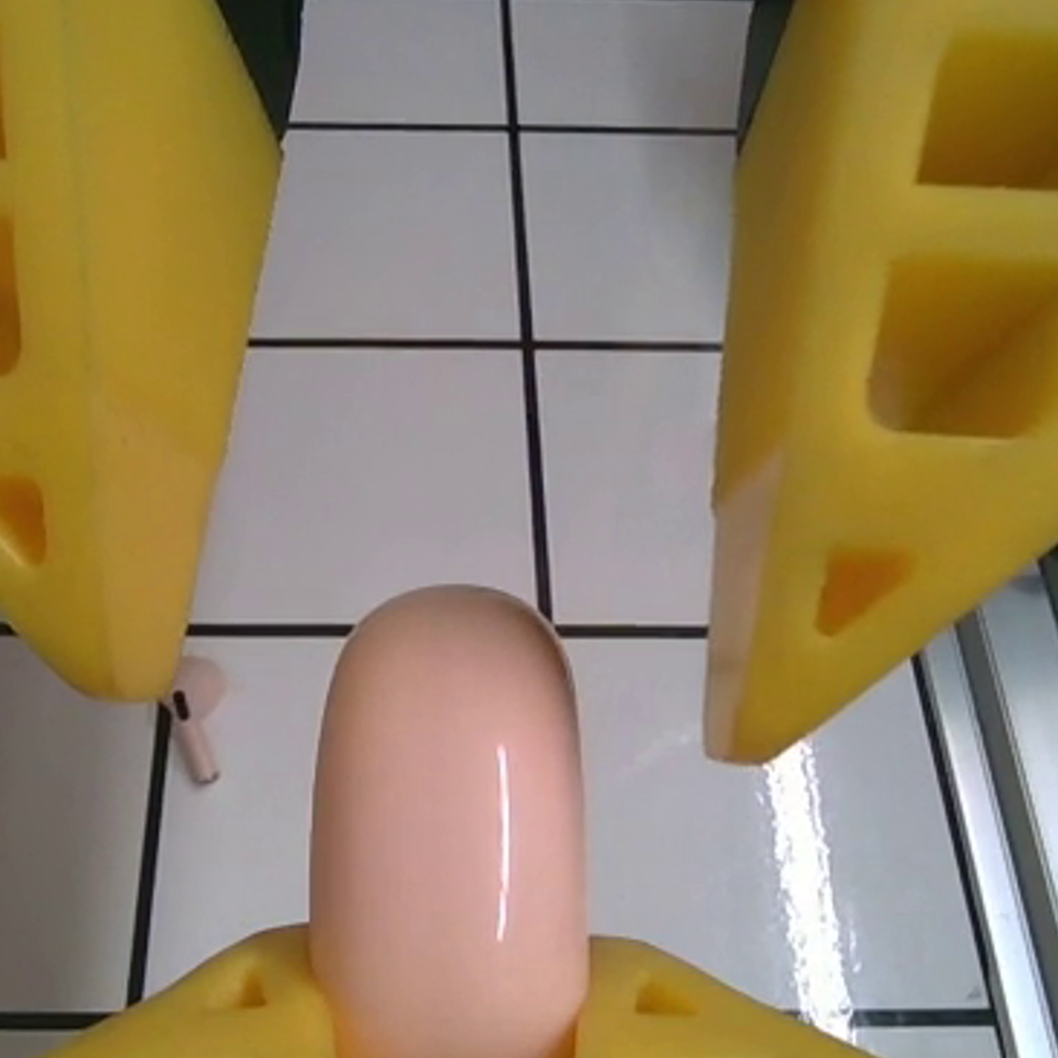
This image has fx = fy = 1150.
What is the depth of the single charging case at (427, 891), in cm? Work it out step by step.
Actual size ≈ 1.9 cm
Edges: (310, 891), (585, 891)
Apparent size = 585 - 310 = 275 px
Depth = focal length * actual size / apparent size = 1150 * 1.9 / 275 = 7.9 cm
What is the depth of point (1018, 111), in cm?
6.5
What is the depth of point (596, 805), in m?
0.286
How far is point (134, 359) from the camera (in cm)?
7.7
